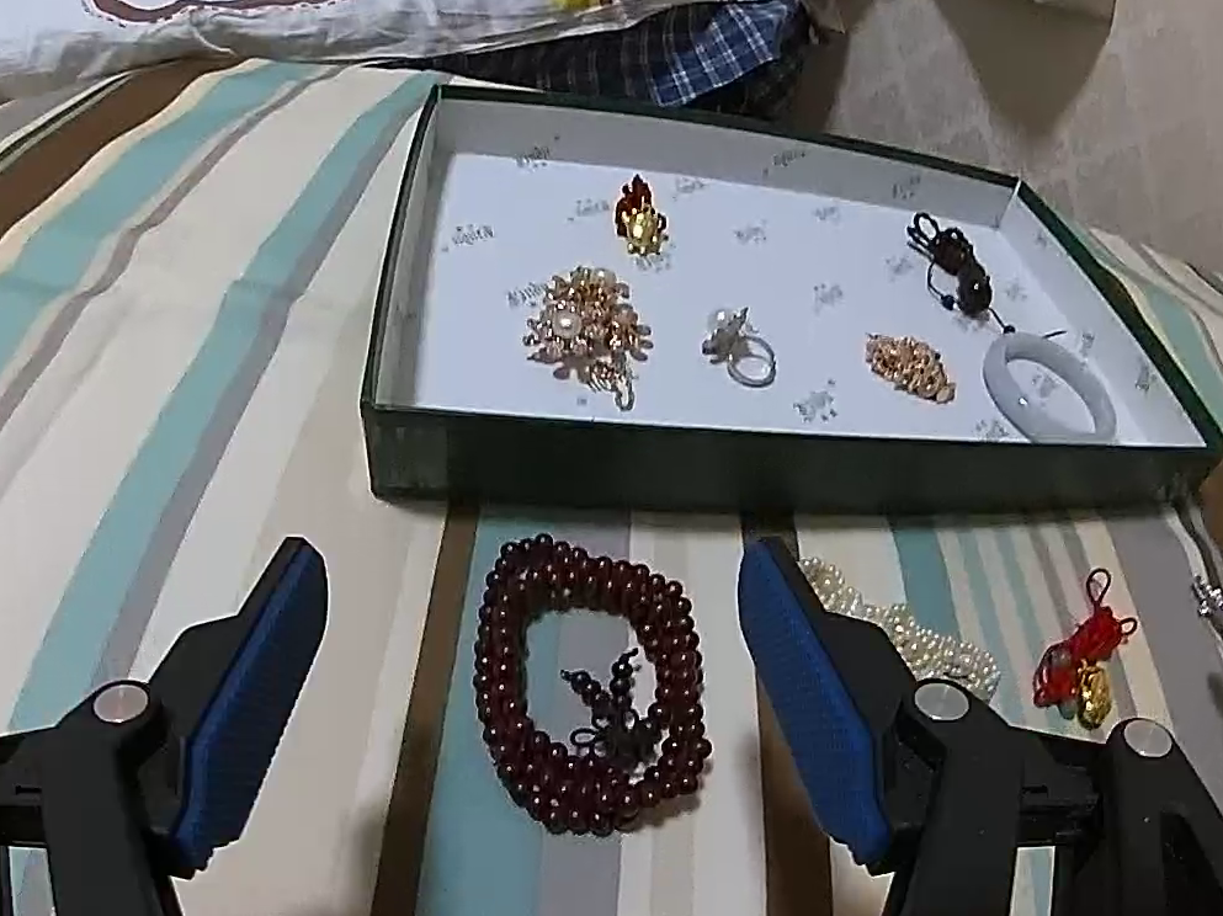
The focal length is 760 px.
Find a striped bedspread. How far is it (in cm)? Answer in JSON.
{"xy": [31, 392], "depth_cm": 20.4}
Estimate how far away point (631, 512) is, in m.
0.20
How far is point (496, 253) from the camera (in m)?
0.29
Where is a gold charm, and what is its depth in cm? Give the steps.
Location: (585, 330)
Opposite edges: (542, 303), (646, 356)
Span in pixels = √((646 − 542)² + (356 − 303)²) = 117 px
Actual span ≈ 4.0 cm
Depth = focal length × actual span ÷ span in pixels = 760 × 4.0 ÷ 117 = 26.0 cm
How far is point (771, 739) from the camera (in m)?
0.16
